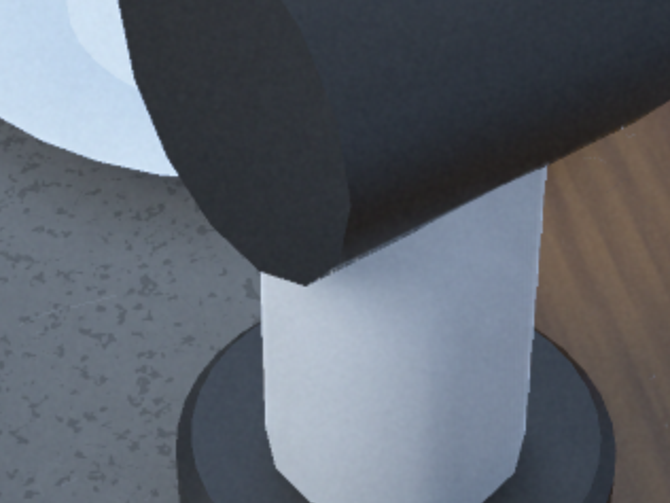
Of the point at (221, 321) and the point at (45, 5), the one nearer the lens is the point at (221, 321).
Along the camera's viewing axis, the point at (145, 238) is 64.7 centimeters out.
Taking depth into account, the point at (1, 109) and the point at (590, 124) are 26.0 centimeters apart.
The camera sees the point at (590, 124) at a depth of 45.4 centimeters.
